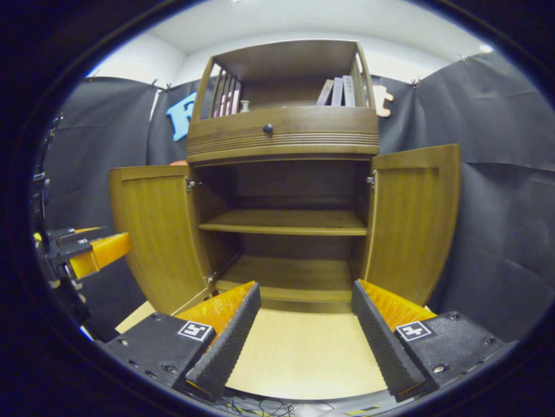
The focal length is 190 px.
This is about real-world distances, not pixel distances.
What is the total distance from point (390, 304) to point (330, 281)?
61.1 centimetres

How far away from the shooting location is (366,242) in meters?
0.46

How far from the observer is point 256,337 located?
459 mm

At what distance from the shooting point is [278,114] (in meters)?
0.43

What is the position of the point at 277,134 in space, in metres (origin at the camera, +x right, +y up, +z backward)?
(-0.005, 0.216, -0.441)

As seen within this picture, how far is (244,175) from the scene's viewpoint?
0.84 m

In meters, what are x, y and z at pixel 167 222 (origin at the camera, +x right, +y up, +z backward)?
(-0.303, -0.039, -0.439)

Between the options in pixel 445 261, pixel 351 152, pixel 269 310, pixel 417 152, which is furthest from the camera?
pixel 269 310

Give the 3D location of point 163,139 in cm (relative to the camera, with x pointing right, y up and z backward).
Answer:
(-69.5, 46.0, -87.0)

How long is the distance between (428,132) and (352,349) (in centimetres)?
133.9

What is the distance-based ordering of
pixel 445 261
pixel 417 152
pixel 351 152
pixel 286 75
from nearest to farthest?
pixel 445 261, pixel 417 152, pixel 351 152, pixel 286 75

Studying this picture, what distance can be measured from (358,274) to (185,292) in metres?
0.57

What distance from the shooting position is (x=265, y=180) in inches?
32.65

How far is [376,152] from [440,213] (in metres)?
0.28

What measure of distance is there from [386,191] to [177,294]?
0.64 metres

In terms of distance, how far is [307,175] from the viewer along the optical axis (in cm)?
79.2

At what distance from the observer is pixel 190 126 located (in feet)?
1.56

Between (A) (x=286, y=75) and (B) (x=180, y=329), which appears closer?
(B) (x=180, y=329)

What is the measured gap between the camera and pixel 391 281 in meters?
0.30

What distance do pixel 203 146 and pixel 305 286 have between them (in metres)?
0.63

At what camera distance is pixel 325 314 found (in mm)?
553

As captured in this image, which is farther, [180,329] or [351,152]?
[351,152]
